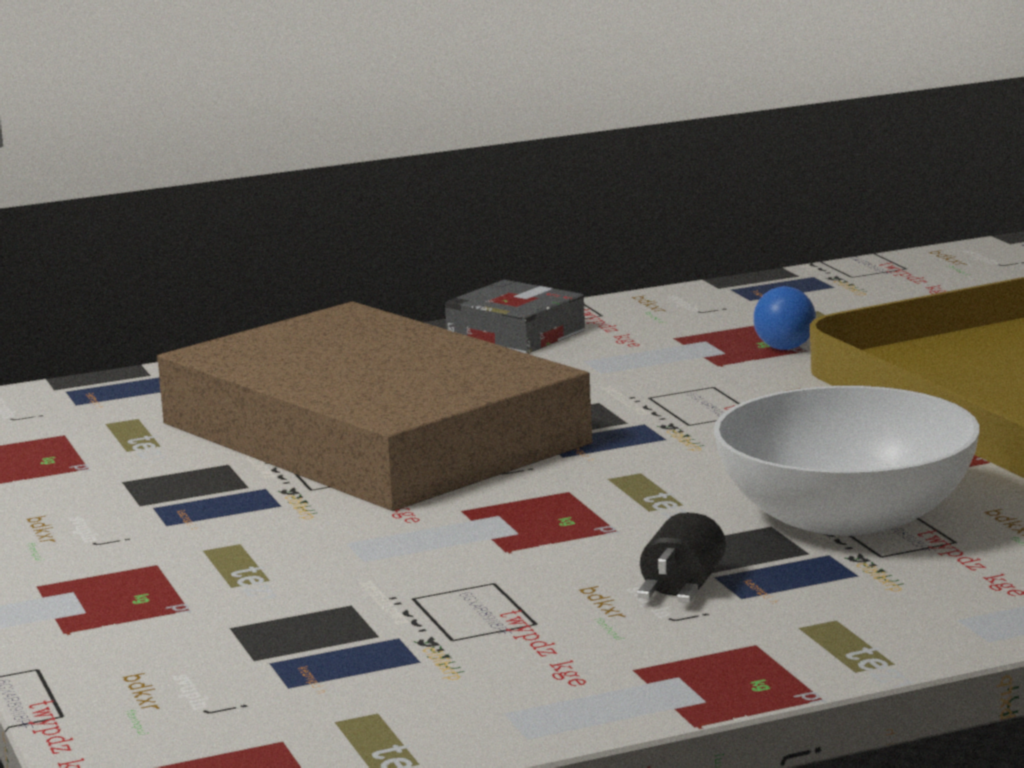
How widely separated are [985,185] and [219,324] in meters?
1.868

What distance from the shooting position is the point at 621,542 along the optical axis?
1454 millimetres

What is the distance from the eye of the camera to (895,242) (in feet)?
18.089

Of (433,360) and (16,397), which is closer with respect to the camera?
(433,360)

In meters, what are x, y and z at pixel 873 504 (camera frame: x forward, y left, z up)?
(1.404, -0.195, -0.065)

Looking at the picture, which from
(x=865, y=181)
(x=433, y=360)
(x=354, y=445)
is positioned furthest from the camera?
(x=865, y=181)

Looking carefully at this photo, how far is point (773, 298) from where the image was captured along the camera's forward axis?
1761mm

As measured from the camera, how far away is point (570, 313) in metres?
1.824

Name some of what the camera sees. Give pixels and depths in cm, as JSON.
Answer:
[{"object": "box", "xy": [517, 315], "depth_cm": 179.0}, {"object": "charger", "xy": [681, 556], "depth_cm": 136.7}]

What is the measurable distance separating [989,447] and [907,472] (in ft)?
0.548

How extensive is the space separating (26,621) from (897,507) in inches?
18.53

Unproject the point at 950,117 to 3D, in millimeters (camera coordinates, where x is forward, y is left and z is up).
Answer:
(6631, -1115, 678)

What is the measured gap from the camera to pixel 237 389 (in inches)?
63.34

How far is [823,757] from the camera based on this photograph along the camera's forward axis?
4.103 feet

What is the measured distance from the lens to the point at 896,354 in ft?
5.734

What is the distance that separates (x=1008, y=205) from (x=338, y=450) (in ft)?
14.479

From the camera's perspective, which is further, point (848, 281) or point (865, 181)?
point (865, 181)

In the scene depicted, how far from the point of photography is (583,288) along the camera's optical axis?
5.283 m
